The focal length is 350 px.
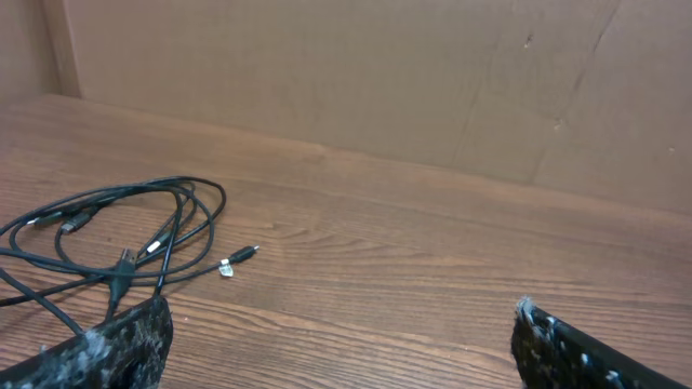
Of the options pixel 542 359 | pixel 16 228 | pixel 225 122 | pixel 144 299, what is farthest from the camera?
pixel 225 122

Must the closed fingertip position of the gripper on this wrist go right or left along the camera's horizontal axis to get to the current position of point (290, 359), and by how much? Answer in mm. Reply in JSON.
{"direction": "left", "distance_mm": 42}

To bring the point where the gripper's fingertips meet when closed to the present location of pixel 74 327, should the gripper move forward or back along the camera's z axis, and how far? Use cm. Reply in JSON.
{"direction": "forward", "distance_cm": 13.2}

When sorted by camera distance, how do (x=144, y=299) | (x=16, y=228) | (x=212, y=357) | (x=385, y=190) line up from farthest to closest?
(x=385, y=190), (x=16, y=228), (x=144, y=299), (x=212, y=357)

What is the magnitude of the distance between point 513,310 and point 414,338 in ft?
0.385

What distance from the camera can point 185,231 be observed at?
1.191 feet

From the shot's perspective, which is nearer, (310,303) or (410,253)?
(310,303)

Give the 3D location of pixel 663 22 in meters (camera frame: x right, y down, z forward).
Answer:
(0.450, -0.247, 0.496)

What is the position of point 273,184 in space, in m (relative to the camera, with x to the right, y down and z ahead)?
(-0.101, -0.015, 0.477)

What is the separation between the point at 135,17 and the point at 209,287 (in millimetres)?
475

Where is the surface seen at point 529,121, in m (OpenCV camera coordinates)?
(0.299, -0.122, 0.574)

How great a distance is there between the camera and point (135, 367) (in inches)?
3.20

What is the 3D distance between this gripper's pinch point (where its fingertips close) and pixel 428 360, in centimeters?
22.1

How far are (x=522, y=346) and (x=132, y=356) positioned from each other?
95 millimetres

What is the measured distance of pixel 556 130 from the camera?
1.897ft

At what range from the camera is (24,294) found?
27.1 cm

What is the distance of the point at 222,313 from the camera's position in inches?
11.27

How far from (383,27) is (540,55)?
241mm

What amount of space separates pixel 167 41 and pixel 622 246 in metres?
0.745

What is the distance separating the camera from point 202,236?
0.363m

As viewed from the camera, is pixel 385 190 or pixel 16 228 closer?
pixel 16 228

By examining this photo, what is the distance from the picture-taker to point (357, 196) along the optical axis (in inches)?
19.15

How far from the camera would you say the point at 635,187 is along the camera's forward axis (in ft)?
2.026

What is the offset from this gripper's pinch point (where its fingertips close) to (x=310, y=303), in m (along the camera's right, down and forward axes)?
(-0.031, 0.062, 0.217)

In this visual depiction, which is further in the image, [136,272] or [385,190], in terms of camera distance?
[385,190]

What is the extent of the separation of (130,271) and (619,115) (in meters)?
0.702

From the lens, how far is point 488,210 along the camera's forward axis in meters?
0.515
